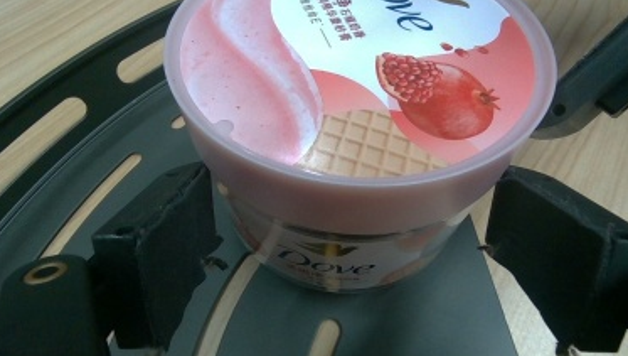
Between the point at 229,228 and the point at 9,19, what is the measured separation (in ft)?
0.761

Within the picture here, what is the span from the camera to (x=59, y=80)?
0.533 feet

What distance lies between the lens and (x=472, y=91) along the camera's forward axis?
0.239 ft

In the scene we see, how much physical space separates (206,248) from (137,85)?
0.466 feet

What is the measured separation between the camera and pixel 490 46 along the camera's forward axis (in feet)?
0.262

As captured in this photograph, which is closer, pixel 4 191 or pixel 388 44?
pixel 388 44

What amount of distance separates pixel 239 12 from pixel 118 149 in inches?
5.09

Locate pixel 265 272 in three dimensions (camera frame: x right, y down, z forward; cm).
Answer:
(-1.9, 3.8, 14.7)

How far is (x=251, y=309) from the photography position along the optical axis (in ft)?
0.458

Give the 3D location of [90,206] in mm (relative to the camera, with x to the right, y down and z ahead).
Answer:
(-103, 13, 168)

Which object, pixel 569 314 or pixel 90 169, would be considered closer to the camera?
pixel 569 314

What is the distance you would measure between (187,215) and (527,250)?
0.238 feet

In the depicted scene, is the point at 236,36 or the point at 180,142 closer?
the point at 236,36

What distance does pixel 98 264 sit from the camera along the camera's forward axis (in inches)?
2.51

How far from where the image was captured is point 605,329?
0.207ft

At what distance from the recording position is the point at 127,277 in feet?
0.209

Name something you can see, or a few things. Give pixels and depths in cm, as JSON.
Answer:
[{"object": "jar", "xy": [357, 97], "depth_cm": 7.1}]

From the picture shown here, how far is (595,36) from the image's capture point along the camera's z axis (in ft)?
0.669
